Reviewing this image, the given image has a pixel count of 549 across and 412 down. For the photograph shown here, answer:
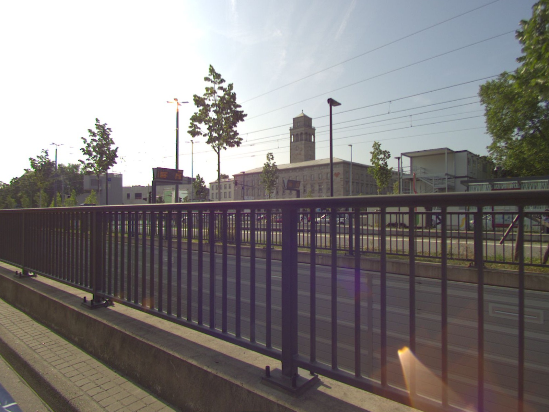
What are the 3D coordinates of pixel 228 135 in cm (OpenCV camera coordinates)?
(-168, -245, 1213)

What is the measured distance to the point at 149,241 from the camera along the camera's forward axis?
1280 centimetres

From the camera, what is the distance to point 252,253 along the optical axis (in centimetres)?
963

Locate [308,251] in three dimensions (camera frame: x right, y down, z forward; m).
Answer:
(0.99, 1.29, 10.08)

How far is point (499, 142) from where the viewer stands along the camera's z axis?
4744 centimetres

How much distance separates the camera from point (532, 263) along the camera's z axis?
604 centimetres

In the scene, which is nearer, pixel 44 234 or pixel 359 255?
pixel 44 234

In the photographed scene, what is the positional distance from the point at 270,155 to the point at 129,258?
19.8 metres

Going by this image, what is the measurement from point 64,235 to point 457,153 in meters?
43.1

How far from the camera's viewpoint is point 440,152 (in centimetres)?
4049

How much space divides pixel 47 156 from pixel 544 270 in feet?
96.6

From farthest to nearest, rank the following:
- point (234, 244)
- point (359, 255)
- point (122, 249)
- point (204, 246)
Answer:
point (122, 249) > point (234, 244) > point (204, 246) > point (359, 255)

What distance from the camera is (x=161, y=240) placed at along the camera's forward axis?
14693mm

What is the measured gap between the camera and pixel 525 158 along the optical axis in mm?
42060

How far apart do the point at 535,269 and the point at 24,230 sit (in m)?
8.23

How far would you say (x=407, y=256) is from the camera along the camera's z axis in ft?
27.5

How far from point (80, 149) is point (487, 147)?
50.8m

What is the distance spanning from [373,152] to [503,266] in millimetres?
19487

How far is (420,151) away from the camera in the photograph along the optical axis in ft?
130

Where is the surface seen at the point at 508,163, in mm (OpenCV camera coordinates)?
(27361, -4789, 42037)

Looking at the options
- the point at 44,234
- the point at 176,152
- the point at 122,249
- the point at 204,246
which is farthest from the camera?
the point at 176,152

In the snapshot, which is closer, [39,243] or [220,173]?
[39,243]

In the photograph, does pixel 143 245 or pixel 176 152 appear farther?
pixel 176 152
